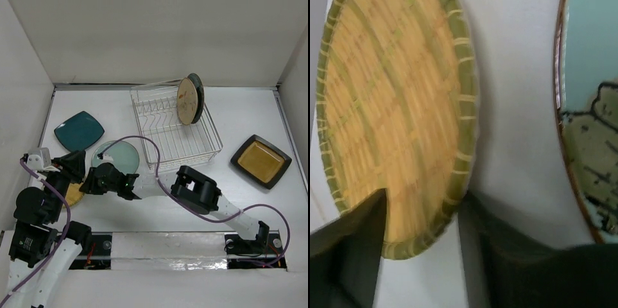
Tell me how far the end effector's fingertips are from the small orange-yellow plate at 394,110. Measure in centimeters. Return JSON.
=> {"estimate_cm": 5.7}
